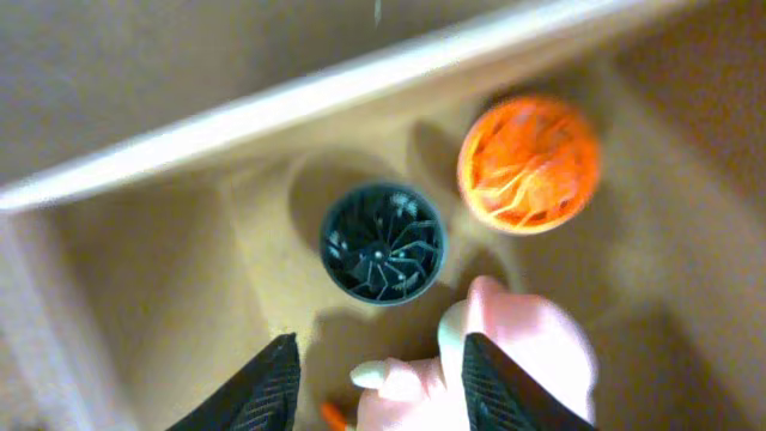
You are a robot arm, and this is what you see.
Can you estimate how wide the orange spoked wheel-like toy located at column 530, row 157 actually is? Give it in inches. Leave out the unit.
2.0
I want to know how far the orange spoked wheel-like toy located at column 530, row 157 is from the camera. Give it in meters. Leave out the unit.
0.147
